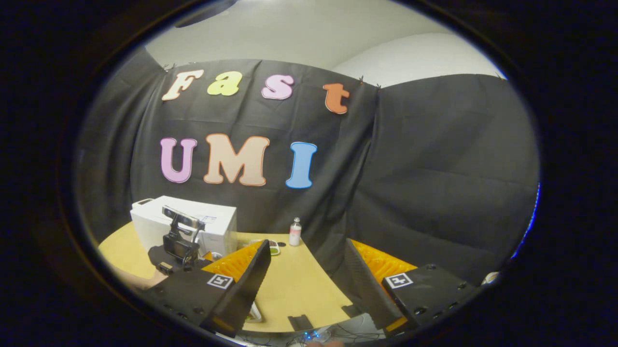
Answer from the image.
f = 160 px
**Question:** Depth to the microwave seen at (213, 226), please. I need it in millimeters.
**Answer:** 435

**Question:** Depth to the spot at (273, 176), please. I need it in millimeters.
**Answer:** 912

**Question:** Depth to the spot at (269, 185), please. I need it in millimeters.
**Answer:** 906

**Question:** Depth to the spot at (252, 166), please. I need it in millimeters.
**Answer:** 861

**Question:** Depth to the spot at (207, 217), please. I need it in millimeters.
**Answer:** 491

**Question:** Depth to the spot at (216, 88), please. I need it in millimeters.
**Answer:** 735

